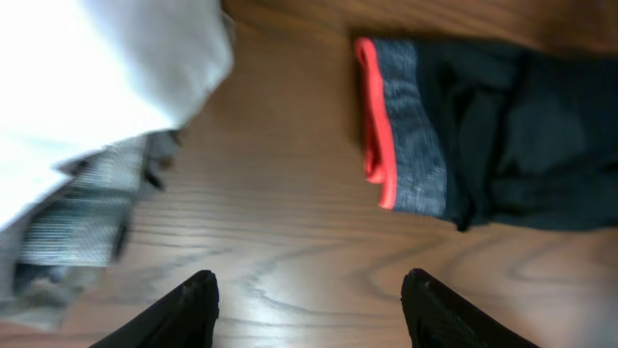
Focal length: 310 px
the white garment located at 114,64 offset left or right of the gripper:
Left 90 millimeters
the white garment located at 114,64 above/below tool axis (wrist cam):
Up 55 millimeters
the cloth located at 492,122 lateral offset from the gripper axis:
Right 167 millimeters
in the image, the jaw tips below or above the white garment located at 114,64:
Below
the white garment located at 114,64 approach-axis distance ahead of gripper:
80 millimeters
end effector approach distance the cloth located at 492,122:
207 millimeters
